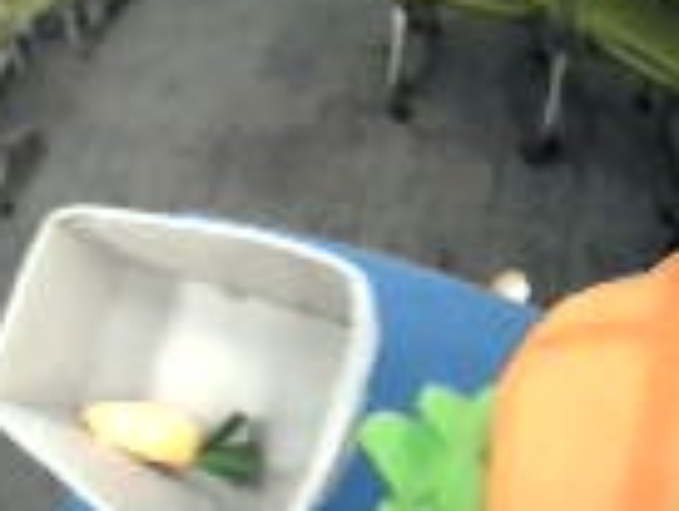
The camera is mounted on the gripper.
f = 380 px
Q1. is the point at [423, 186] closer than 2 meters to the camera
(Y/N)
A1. Y

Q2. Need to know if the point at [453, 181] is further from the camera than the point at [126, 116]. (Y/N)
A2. N

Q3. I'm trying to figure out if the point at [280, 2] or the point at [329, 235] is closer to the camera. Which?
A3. The point at [329, 235]

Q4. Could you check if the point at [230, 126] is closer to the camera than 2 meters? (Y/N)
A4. Y

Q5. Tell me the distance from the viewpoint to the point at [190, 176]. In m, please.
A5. Approx. 1.39 meters

